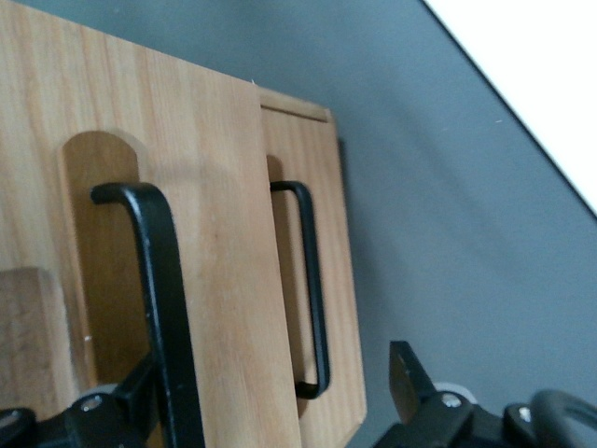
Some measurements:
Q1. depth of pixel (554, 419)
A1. ~86 mm

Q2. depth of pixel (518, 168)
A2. ~295 mm

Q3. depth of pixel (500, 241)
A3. ~309 mm

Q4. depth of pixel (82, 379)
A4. ~133 mm

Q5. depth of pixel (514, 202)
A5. ~300 mm

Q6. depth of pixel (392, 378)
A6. ~132 mm

